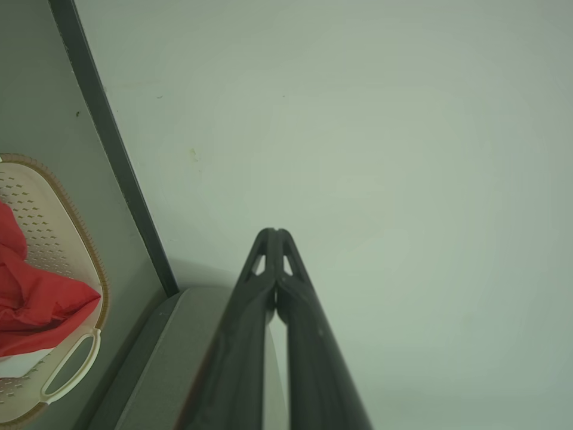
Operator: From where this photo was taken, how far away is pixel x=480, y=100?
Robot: 53.8 centimetres
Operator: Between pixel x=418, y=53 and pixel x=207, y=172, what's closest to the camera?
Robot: Pixel x=418, y=53
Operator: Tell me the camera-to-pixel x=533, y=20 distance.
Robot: 46.8 centimetres
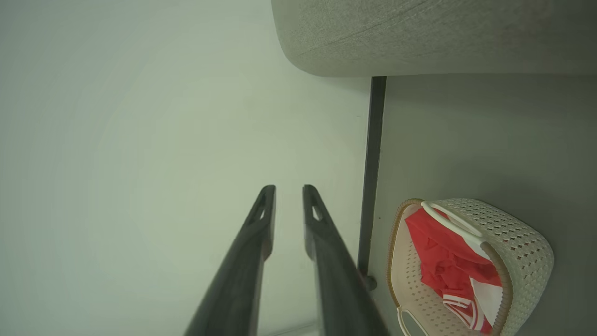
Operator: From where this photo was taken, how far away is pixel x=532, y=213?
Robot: 37.4 centimetres
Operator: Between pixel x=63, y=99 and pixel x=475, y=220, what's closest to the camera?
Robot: Pixel x=475, y=220
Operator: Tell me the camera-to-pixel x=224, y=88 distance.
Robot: 56.2 centimetres
